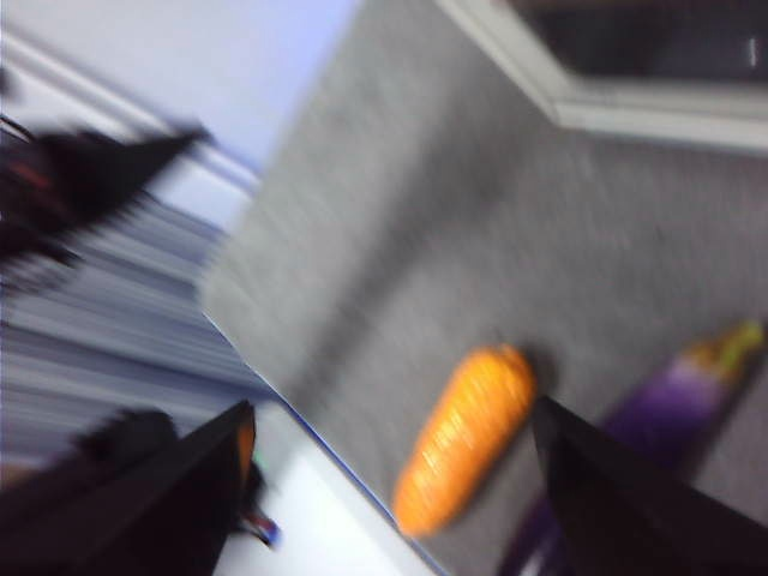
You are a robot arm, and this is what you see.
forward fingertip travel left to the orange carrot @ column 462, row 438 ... 16.8cm.
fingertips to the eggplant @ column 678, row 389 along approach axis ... 14.3cm.
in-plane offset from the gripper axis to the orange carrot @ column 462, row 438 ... Right 4.1cm / down 13.3cm.
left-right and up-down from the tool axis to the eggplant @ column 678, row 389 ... Right 15.0cm / down 8.2cm.
